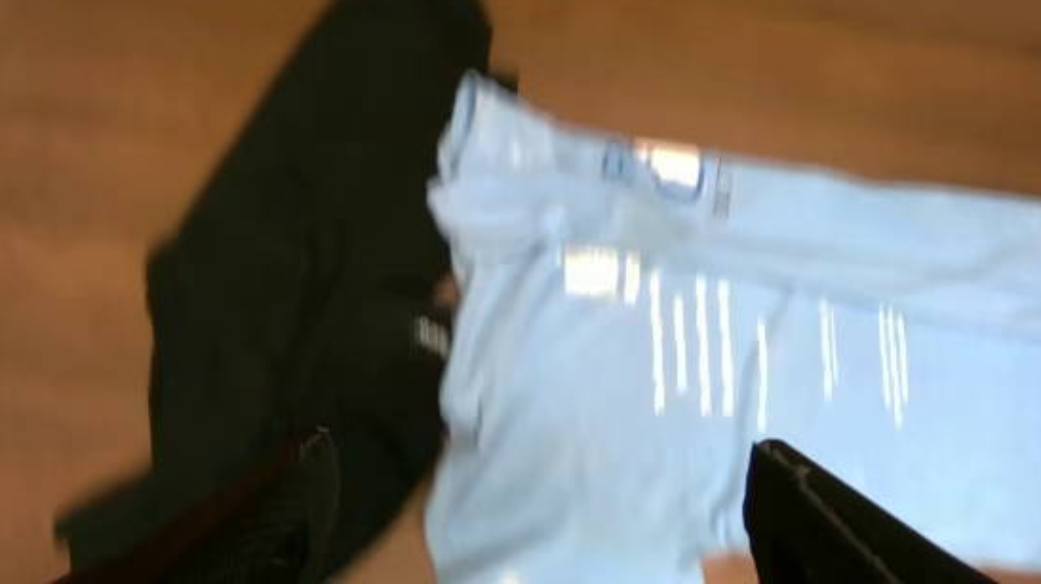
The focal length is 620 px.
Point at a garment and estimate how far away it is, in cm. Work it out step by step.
Position in the image: (297, 269)
Opposite edges: (167, 242), (444, 332)
Apparent size = sqrt((444 - 167)**2 + (332 - 242)**2) = 291 px
True size ~ 24.1 cm
Depth = focal length * true size / apparent size = 620 * 24.1 / 291 = 51.3 cm
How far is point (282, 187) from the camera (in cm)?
52.9
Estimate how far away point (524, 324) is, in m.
0.526
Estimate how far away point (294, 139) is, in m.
0.544
